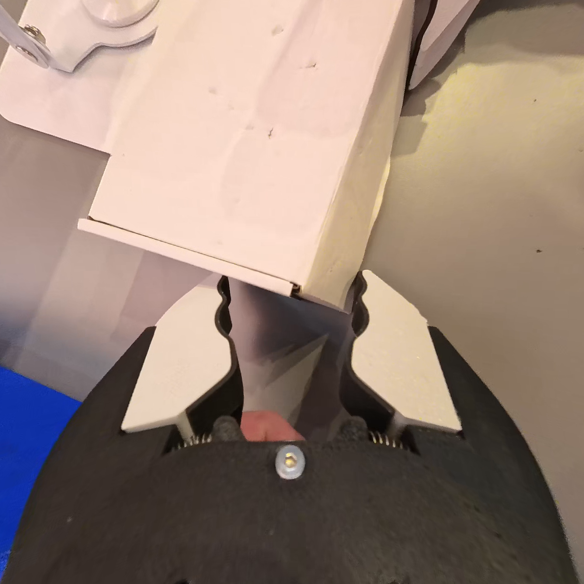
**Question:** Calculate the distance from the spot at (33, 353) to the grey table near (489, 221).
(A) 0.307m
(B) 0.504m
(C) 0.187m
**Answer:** A

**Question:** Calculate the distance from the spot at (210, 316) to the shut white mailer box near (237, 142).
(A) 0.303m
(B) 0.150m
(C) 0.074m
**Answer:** C

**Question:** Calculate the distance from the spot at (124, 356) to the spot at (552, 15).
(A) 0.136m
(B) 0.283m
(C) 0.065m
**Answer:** B

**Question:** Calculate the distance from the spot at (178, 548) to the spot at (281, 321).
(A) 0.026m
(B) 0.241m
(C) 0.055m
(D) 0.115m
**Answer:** D

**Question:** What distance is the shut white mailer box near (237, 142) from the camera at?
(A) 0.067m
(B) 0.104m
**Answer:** B

